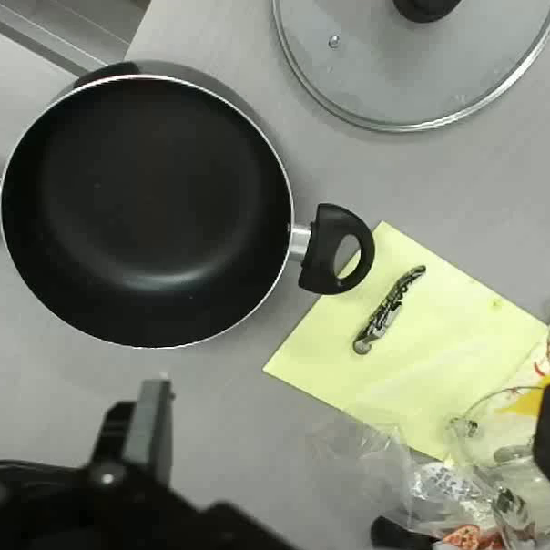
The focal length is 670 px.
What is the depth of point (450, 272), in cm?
70.3
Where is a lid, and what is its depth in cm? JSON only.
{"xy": [401, 76], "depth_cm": 60.0}
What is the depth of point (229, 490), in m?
0.872
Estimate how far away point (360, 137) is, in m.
0.630
